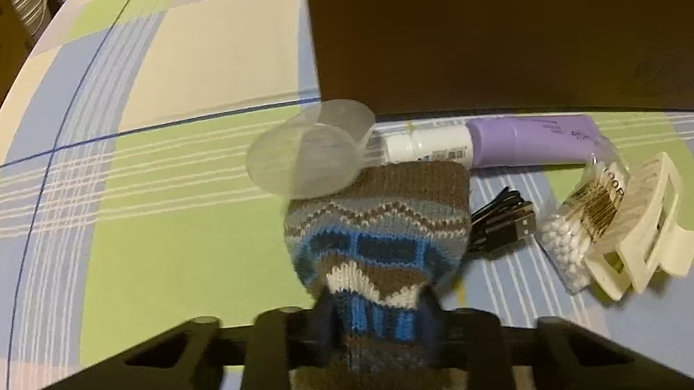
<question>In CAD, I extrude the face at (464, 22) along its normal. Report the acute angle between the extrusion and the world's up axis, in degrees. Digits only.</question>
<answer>90</answer>
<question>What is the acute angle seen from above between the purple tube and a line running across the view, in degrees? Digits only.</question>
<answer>13</answer>
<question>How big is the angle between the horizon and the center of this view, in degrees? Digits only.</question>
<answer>59</answer>
